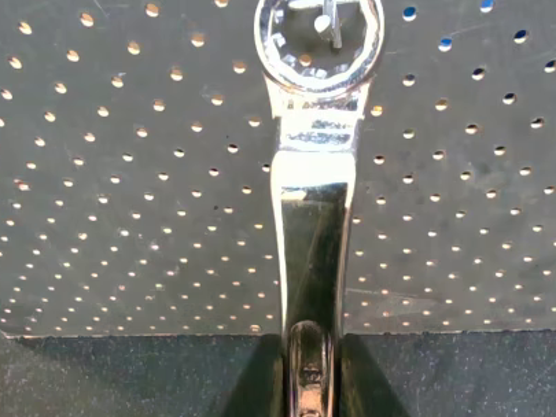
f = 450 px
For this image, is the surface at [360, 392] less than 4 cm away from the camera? No
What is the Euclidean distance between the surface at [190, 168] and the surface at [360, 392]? 16.0 cm
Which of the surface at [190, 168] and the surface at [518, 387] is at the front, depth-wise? The surface at [190, 168]
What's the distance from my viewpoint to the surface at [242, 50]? 16.7 cm
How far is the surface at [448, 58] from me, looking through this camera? 16.0 cm
